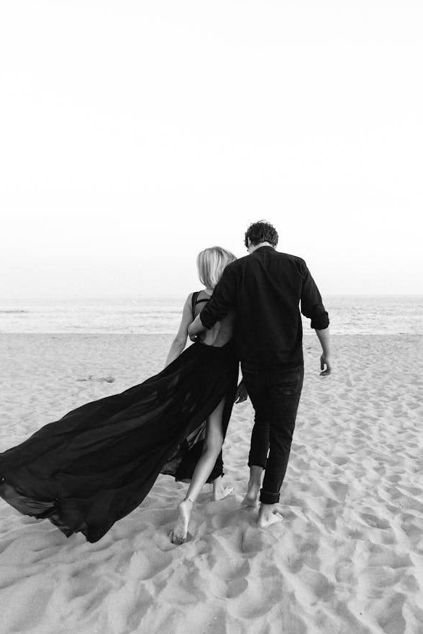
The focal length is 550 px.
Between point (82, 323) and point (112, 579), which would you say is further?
point (82, 323)

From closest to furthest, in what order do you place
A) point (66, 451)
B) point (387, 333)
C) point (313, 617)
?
1. point (313, 617)
2. point (66, 451)
3. point (387, 333)

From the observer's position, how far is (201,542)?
3431mm

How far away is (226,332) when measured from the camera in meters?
3.59

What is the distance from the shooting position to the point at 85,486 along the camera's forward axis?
3.23 metres

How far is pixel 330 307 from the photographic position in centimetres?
5028

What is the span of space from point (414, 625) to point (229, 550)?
1096mm

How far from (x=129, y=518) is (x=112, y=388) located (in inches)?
216

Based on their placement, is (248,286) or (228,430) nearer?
(248,286)

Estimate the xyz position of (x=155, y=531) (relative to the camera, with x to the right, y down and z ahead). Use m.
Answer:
(-0.35, 1.36, 3.56)

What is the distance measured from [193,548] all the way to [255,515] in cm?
61

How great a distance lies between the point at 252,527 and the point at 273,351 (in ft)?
3.80

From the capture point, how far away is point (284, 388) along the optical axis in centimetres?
350

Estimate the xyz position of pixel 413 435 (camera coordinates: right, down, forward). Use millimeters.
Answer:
(2161, 1267, 5962)

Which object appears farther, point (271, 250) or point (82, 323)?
point (82, 323)

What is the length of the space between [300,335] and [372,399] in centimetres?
490

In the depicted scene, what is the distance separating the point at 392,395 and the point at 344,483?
13.3 ft

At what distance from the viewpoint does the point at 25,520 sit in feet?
12.3

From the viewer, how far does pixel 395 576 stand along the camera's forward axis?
119 inches

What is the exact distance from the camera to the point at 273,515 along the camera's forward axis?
3684 mm

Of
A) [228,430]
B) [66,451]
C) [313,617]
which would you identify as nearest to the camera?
[313,617]

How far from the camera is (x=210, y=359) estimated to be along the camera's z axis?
3.64 metres

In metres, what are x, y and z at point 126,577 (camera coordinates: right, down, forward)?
(-0.45, 1.40, 3.01)
